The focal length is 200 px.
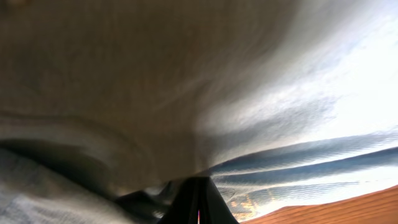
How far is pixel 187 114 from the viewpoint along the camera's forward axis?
0.076 m

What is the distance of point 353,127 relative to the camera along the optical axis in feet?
0.284

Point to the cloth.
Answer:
[187, 93]

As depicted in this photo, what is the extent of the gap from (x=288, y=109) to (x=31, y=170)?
0.351ft

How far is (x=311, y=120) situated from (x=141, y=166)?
2.96 inches

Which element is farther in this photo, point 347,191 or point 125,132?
point 347,191

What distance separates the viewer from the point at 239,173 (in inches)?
3.89

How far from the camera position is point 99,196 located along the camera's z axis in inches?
3.92

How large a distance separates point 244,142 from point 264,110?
1.7cm

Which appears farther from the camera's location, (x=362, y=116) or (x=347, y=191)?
(x=347, y=191)

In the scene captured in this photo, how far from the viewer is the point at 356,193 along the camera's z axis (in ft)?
0.400

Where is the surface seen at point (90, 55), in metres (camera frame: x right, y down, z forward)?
(-0.032, -0.017, 0.059)

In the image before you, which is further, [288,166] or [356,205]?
[356,205]

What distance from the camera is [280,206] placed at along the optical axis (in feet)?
0.396

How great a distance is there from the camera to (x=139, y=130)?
3.10 inches

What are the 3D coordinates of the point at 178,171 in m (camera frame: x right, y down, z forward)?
(-0.010, 0.028, 0.095)

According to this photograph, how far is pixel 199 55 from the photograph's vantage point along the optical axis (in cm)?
6.3

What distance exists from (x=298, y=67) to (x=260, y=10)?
24 millimetres
